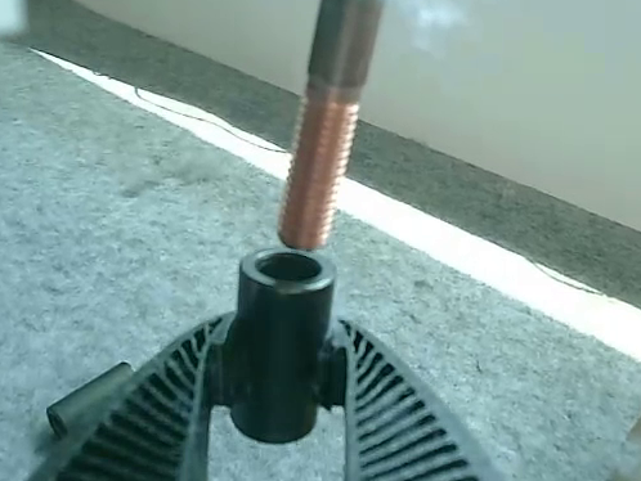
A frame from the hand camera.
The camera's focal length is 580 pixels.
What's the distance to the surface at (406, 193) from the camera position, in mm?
431 mm
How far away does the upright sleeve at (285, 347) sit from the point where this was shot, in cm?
10.5 cm
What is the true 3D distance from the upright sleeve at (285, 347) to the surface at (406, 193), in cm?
33.7 cm
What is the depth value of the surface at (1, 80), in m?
0.470 m
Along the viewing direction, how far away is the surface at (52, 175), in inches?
14.7 in
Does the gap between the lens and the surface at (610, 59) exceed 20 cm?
yes
